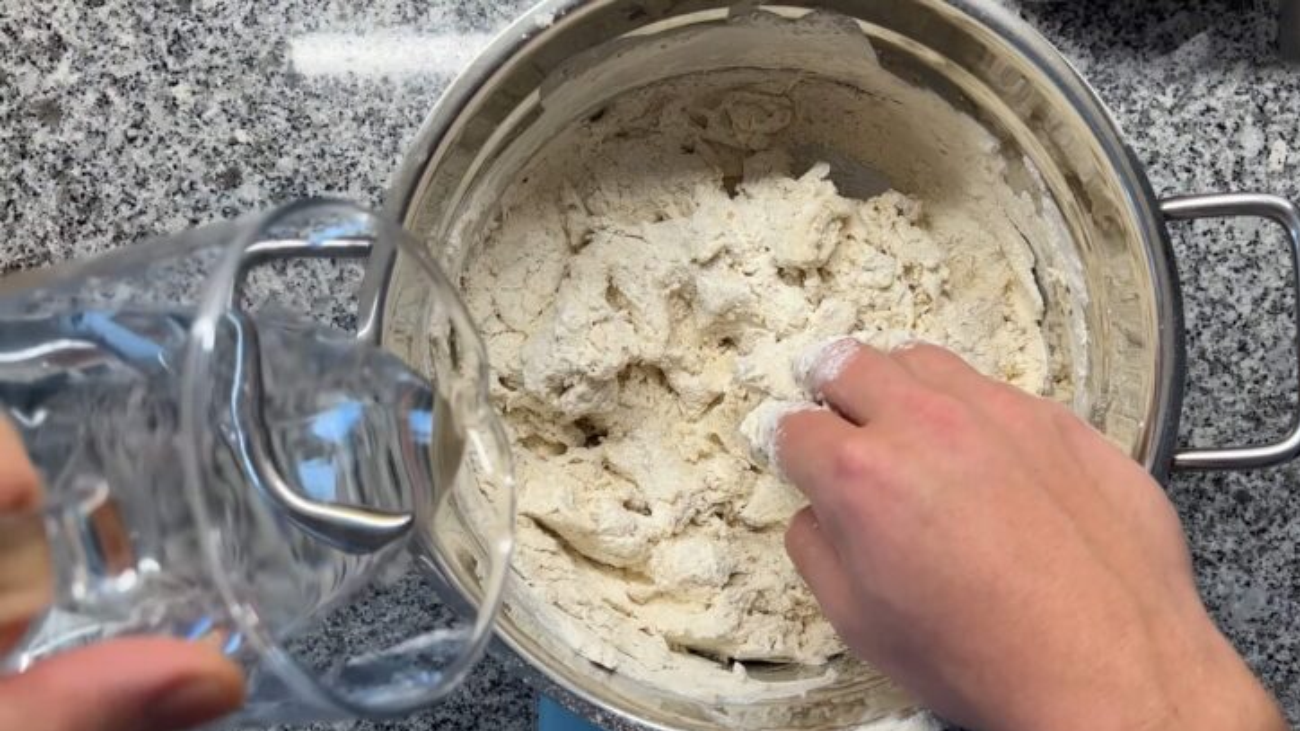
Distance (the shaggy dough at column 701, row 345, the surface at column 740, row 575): 87 mm.
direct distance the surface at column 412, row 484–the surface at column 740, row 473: 143 mm.
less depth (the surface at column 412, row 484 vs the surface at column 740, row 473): The surface at column 412, row 484.
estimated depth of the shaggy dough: 656 mm.
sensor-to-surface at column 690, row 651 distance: 646 mm.
